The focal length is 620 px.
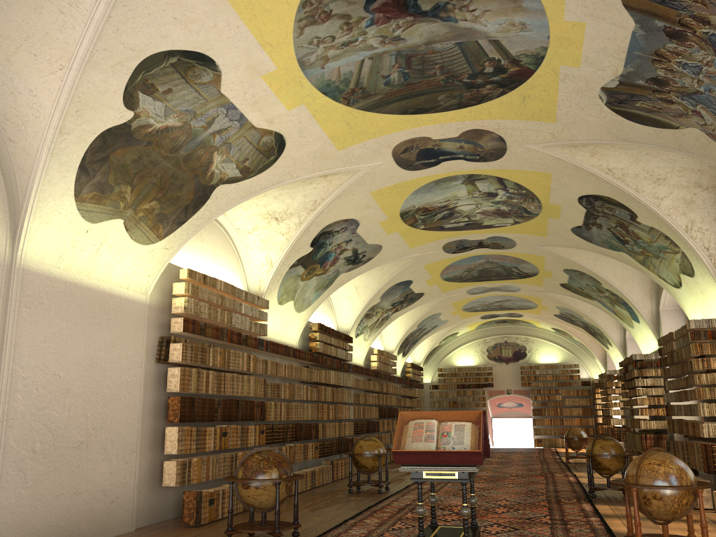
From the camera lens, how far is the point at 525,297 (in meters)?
29.6

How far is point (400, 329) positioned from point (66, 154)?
22.9m

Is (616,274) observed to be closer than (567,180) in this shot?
No

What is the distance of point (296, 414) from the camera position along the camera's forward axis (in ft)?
56.2

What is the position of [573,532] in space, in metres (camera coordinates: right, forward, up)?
(3.49, 10.08, -4.09)

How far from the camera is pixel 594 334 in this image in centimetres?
3090

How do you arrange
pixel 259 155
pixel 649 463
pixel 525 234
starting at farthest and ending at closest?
pixel 525 234
pixel 259 155
pixel 649 463

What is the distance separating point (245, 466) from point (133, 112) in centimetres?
562

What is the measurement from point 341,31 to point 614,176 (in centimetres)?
702

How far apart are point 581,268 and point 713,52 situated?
44.9ft

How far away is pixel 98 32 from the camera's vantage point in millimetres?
7654

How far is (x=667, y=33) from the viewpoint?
8.01 m

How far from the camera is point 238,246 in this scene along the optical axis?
51.4 ft

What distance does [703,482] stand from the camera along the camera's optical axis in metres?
8.33

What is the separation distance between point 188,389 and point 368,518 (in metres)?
4.19

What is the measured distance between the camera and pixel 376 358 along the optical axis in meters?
26.9

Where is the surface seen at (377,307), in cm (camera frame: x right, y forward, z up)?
(78, 2428, -103)

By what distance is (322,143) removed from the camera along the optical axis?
39.9 ft

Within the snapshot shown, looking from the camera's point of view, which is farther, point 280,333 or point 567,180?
point 280,333

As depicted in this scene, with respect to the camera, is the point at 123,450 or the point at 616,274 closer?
the point at 123,450

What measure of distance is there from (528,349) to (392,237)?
22950 mm

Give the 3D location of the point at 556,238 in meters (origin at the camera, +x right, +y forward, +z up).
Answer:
(6.00, 18.71, 1.29)

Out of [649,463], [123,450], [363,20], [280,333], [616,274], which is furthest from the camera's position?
[616,274]
